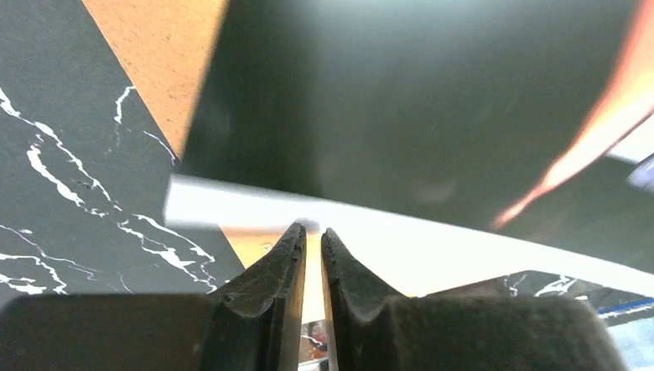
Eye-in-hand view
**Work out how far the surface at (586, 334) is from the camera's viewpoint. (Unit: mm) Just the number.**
31

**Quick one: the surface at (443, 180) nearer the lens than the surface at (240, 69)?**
No

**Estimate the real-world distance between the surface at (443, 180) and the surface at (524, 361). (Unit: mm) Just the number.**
134

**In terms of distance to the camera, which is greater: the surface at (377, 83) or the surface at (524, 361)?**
surface at (377, 83)

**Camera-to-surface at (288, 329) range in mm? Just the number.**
90

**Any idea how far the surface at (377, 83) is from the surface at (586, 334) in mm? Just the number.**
96

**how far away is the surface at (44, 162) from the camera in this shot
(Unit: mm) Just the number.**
110

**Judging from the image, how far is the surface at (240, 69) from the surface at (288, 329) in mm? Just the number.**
70

